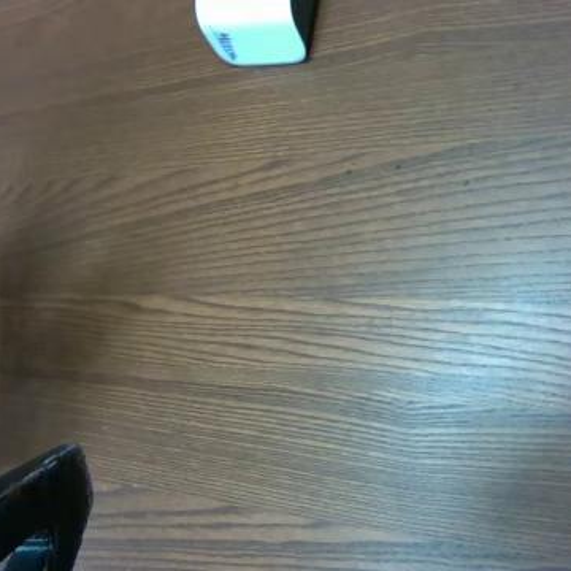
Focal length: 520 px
Query: How far left or right should I steer the arm to line up with the white barcode scanner?
A: right 6.7 centimetres
B: left 6.7 centimetres
Result: B
Query: From the fingertips, how far forward (along the gripper axis) is the white barcode scanner?
A: 67.6 centimetres
B: 39.8 centimetres
C: 23.5 centimetres
Result: B
Query: In this wrist-cam shot, should you move up or down to point straight at the white barcode scanner?
A: up
B: down
Result: A
